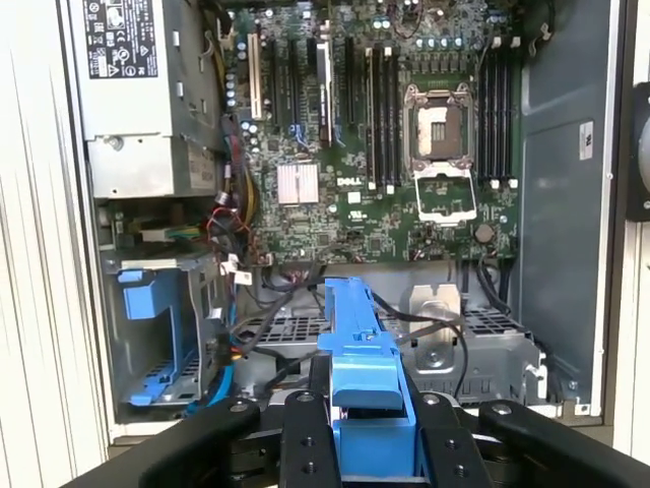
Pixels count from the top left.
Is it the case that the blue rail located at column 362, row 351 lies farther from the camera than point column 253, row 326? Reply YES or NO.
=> NO
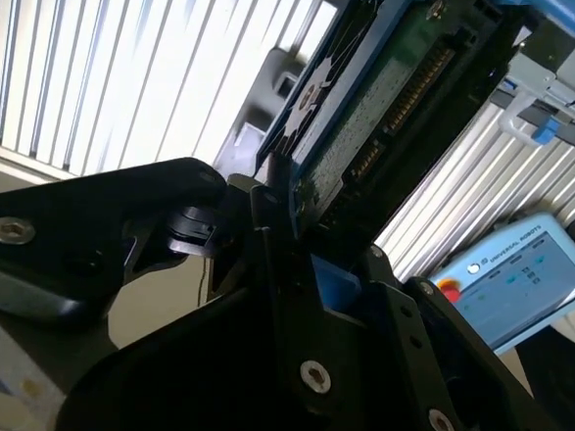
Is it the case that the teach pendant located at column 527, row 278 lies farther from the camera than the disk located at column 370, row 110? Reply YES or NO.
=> YES
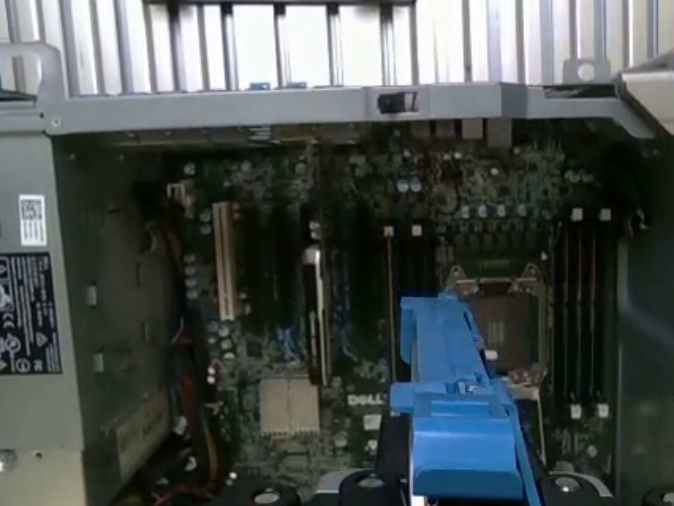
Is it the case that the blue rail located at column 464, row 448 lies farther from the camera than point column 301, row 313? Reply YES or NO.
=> NO
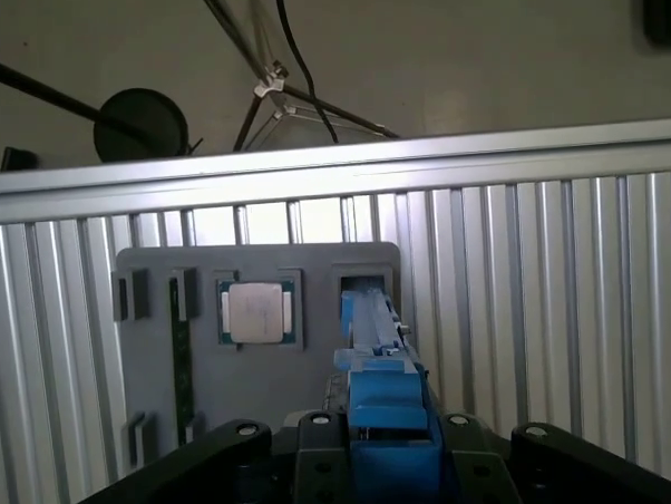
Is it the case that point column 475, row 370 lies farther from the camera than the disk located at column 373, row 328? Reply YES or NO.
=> YES
